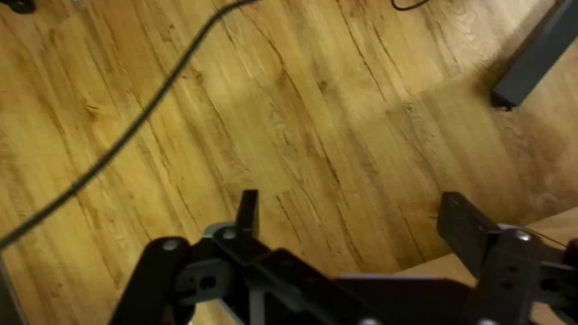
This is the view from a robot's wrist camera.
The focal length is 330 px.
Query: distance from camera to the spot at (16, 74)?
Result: Seen from the camera, the spot at (16, 74) lies at a depth of 41.7 inches.
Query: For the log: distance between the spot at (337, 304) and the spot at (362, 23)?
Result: The segment joining the spot at (337, 304) and the spot at (362, 23) has a length of 38.0 inches.
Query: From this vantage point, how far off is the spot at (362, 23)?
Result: From the viewpoint of this photo, the spot at (362, 23) is 36.3 inches away.
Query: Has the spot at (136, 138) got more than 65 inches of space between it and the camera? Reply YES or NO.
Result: NO.
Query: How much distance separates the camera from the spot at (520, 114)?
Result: In this image, the depth of the spot at (520, 114) is roughly 34.1 inches.
